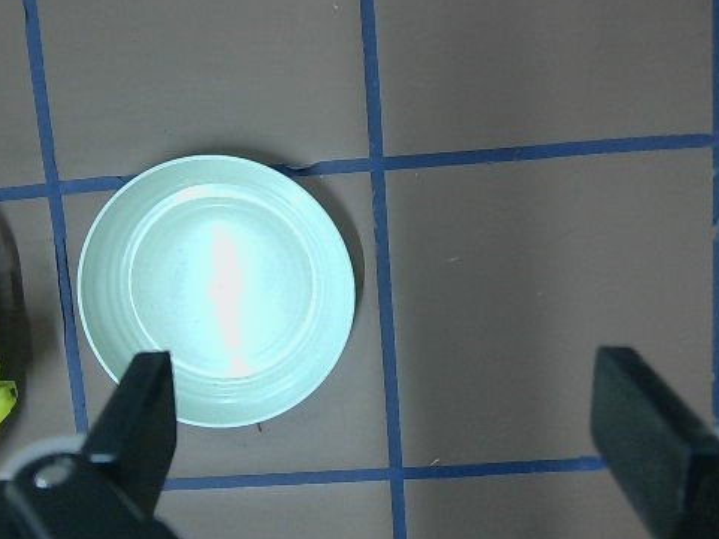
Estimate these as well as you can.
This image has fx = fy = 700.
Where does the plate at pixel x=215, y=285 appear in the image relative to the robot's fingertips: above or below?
above
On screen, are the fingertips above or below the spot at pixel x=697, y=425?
above
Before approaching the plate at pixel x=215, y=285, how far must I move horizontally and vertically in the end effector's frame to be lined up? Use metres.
0.104 to the left, then 0.100 down
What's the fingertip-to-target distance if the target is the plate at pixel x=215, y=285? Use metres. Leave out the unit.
0.368
